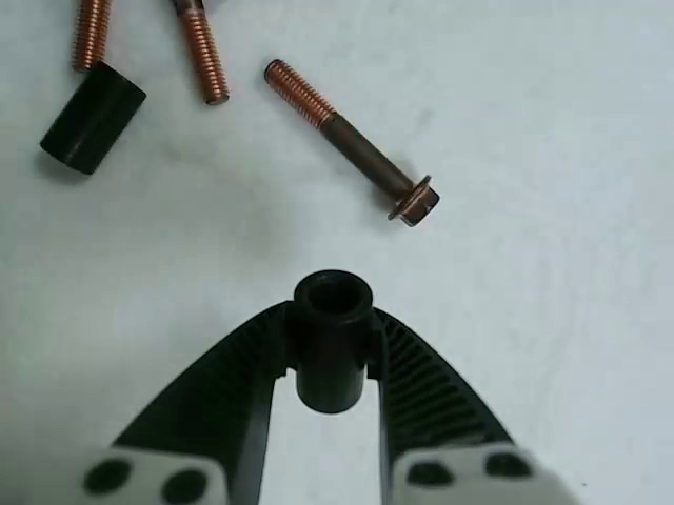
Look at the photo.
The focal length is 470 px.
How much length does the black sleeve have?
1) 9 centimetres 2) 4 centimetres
2

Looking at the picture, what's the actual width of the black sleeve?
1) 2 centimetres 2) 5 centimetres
1

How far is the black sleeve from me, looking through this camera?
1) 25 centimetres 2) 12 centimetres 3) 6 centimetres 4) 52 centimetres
2

